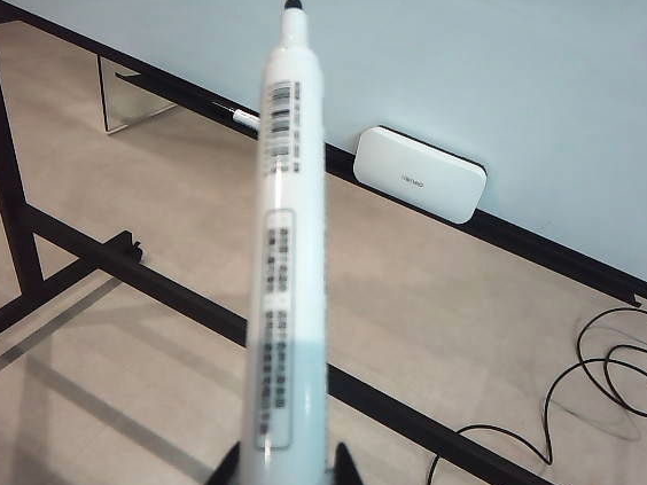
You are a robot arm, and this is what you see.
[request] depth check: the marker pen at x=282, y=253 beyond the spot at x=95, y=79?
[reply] No
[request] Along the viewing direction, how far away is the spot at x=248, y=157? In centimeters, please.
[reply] 186.0 centimeters, roughly.
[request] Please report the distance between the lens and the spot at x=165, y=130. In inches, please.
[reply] 75.5 inches, roughly.
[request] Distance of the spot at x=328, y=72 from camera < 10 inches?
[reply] No
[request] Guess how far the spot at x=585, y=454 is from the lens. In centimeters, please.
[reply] 112.0 centimeters from the camera.
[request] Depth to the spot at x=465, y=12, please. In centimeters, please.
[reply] I'd estimate 43.9 centimeters.
